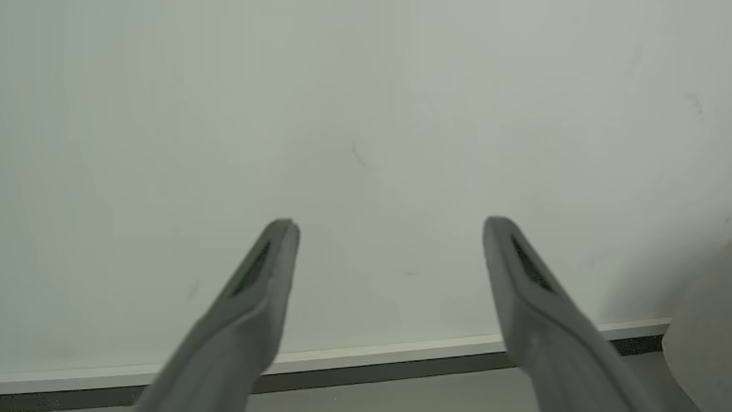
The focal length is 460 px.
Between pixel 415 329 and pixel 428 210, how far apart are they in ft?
0.661

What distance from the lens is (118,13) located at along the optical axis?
16.94 inches

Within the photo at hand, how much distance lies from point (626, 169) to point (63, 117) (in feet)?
2.181

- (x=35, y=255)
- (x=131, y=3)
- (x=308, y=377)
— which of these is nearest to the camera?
(x=131, y=3)

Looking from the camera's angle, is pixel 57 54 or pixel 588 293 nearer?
pixel 57 54

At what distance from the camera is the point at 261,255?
94mm

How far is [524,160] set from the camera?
566mm

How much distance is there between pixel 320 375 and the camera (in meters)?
0.693

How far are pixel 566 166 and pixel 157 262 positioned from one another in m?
0.523

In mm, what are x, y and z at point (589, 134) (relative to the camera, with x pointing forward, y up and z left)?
(560, 89, -278)

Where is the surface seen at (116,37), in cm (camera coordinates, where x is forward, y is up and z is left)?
(44.0, 16.3, 24.0)

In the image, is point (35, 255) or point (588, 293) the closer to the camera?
point (35, 255)

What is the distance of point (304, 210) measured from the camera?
556 mm

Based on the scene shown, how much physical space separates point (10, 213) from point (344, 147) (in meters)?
0.376

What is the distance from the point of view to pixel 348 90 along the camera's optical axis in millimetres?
495

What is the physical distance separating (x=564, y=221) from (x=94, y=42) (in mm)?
590

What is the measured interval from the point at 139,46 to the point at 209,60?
0.066 metres

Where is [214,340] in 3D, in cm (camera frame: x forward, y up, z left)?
(7.7, -2.2, 2.5)

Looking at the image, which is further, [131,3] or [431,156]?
[431,156]

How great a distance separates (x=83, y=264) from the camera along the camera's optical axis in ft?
1.807

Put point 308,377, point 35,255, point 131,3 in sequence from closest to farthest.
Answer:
point 131,3 < point 35,255 < point 308,377

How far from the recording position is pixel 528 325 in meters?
0.080

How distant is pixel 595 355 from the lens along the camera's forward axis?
0.068 meters
